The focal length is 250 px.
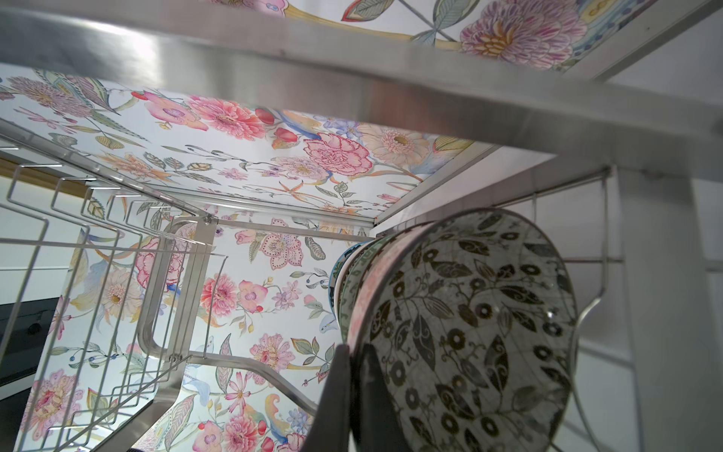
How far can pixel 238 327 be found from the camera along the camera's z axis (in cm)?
83.1

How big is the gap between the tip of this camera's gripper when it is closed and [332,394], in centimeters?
2.6

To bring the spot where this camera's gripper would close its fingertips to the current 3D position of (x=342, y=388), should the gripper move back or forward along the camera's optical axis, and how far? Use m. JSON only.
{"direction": "back", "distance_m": 0.024}

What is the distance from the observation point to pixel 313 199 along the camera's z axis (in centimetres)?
78.4

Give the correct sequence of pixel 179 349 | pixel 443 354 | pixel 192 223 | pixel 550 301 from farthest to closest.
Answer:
pixel 192 223 > pixel 179 349 > pixel 443 354 > pixel 550 301

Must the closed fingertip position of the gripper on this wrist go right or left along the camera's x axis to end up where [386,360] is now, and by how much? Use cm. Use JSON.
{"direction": "right", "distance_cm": 1.9}

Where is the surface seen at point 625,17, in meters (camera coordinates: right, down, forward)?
(0.183, -0.122, 0.168)

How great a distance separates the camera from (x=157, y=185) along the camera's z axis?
33.37 inches

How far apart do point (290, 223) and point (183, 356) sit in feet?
1.83

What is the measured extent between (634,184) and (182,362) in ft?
1.61

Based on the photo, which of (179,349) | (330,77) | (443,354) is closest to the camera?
(330,77)

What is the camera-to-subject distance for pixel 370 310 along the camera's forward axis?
8.5 cm

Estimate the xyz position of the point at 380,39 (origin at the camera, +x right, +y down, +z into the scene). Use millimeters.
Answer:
(6, -36, 56)

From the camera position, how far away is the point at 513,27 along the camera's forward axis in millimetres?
196

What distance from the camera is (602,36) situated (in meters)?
0.18

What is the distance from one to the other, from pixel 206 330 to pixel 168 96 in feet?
2.35

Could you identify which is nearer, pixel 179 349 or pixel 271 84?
pixel 271 84

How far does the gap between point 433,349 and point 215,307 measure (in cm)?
87.3

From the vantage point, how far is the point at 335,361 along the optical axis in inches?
3.23

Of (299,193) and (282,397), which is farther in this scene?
(282,397)

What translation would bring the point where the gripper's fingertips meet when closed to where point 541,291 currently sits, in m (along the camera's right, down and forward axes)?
(0.094, -0.014, 0.030)

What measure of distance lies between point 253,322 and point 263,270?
0.16 metres

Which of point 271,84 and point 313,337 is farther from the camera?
point 313,337

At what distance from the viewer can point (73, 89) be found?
371mm

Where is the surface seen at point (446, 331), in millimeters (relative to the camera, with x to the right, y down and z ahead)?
(55, 64, 148)

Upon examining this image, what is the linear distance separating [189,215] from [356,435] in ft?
1.41

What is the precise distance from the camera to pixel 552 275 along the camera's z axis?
11.7 centimetres
